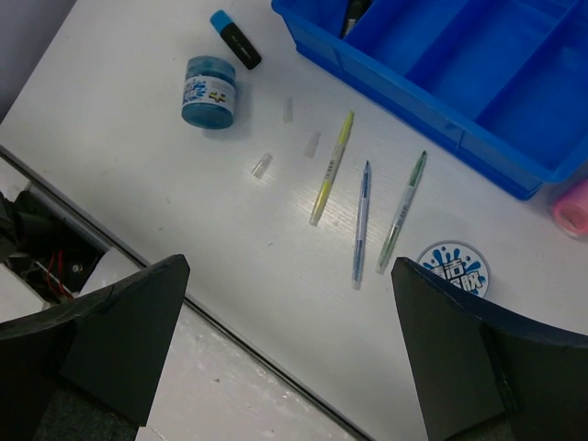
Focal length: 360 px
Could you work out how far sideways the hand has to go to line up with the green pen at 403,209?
right 11.6cm
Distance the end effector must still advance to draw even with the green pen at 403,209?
18.0cm
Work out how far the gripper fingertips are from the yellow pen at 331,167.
29.0cm
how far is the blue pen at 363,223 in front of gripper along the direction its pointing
17.5cm
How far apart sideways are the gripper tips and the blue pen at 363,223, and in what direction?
right 7.3cm
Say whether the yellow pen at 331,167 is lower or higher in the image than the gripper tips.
higher
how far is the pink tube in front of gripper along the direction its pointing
13.5cm
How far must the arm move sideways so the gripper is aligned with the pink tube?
right 24.8cm
